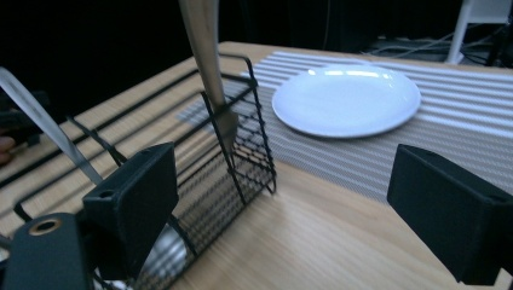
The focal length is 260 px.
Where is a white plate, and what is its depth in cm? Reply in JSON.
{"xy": [346, 100], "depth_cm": 38.4}
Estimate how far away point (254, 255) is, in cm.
23.1
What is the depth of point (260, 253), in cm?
23.2
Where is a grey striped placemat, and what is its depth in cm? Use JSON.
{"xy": [478, 121], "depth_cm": 30.7}
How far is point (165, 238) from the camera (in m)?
0.259
